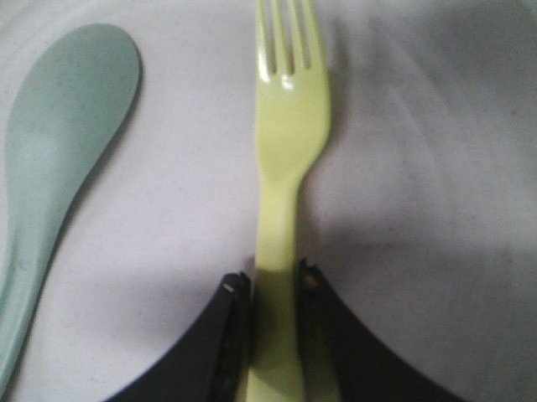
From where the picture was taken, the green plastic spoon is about 0.130 m away.
